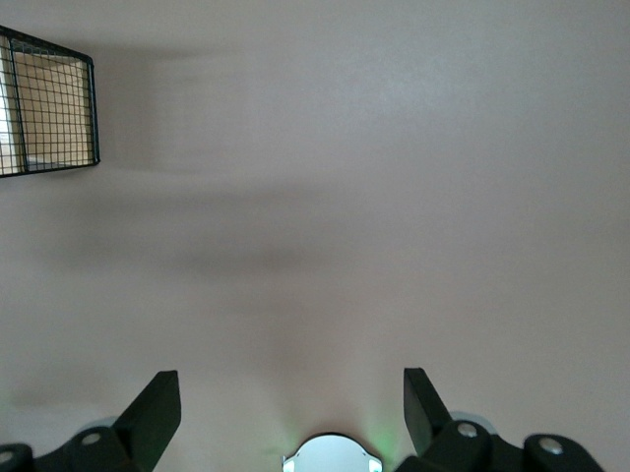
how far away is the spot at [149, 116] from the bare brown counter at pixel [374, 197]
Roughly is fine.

364 millimeters

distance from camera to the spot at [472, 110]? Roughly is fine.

548 millimeters

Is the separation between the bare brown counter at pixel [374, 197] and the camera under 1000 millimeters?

Yes

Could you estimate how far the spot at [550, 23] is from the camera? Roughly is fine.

512 millimeters

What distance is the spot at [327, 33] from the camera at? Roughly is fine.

530 millimeters

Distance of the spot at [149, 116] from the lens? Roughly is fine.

574 millimeters

